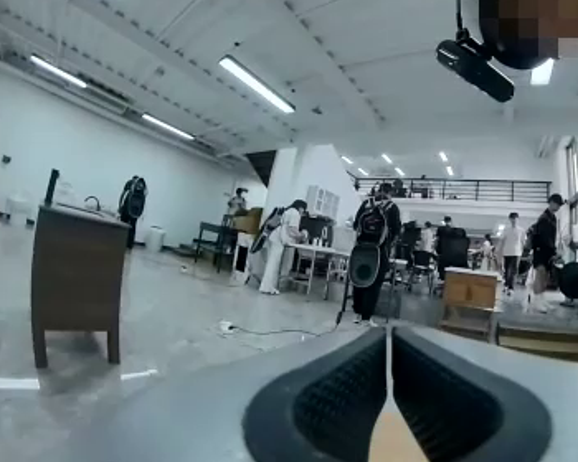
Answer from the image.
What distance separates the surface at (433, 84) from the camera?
approximately 2.21 metres
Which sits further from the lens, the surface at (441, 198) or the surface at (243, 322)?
the surface at (441, 198)
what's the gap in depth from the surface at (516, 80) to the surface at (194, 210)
approximately 4.79 metres
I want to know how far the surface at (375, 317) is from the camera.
approximately 2.97 metres
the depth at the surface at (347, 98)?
approximately 2.80 metres
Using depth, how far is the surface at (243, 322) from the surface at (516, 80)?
approximately 3.63 metres
